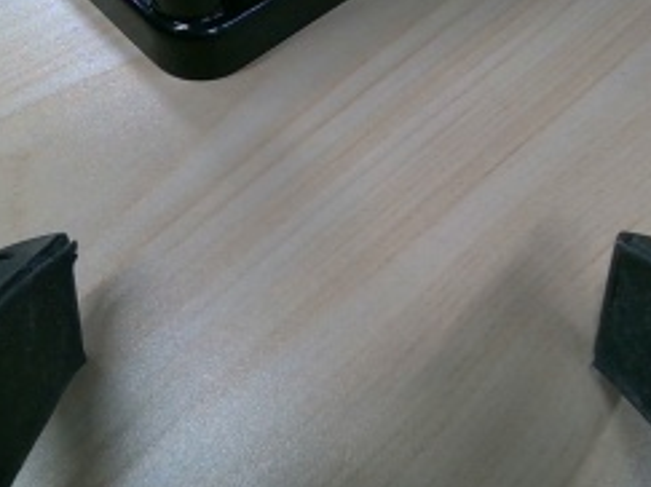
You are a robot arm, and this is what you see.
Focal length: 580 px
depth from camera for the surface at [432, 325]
The distance from the camera to the surface at [432, 325] is 104 millimetres.
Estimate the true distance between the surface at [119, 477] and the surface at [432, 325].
In the real scene, the surface at [119, 477] and the surface at [432, 325] are separated by 58 millimetres, point to point.
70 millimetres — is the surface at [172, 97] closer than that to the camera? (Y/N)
N
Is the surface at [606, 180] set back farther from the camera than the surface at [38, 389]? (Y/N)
Y
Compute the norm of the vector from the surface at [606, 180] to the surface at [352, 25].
Straight-line distance, the surface at [606, 180] to the surface at [352, 25]: 64 millimetres.
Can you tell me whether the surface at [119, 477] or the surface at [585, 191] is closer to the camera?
Checking the surface at [119, 477] against the surface at [585, 191], the one with less depth is the surface at [119, 477].
